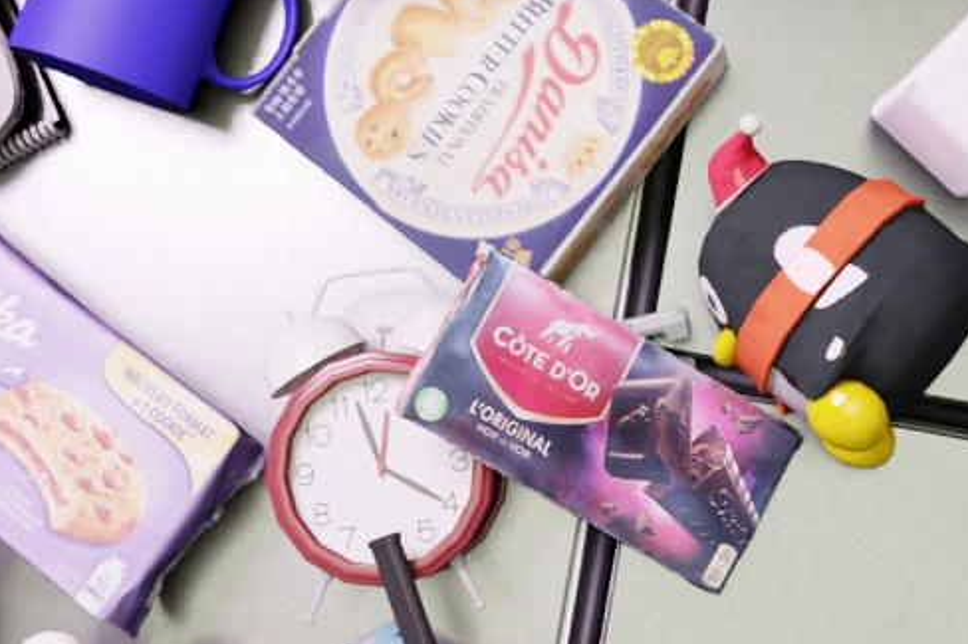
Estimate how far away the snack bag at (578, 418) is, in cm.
70.9
